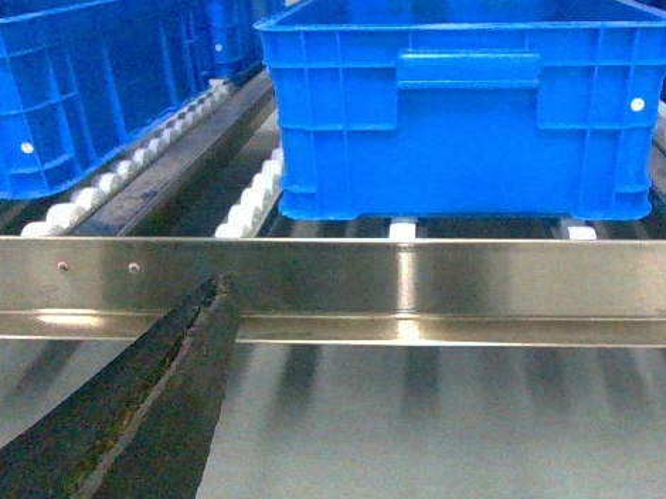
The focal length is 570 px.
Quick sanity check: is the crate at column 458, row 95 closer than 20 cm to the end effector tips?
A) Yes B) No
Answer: B) No
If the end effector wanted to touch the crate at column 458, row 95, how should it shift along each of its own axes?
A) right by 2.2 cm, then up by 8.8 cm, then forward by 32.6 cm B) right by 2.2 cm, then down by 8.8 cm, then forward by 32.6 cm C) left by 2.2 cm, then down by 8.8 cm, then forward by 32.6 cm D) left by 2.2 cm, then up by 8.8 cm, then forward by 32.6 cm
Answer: B) right by 2.2 cm, then down by 8.8 cm, then forward by 32.6 cm
